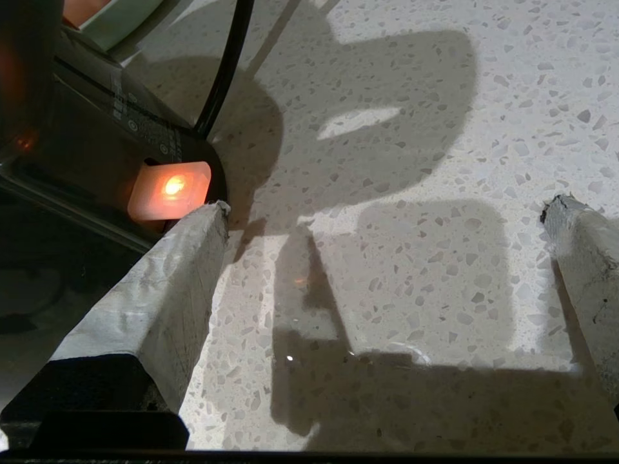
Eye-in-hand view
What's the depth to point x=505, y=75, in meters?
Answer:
Estimated at 0.155 m.
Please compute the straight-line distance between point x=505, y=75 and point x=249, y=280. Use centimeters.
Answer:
Somewhere around 12.9 cm.
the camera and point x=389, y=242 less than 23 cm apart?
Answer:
yes
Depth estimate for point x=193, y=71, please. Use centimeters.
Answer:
It's roughly 24.1 cm from the lens.
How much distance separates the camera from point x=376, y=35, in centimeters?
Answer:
Close to 19.1 cm.
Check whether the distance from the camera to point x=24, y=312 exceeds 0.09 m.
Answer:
yes
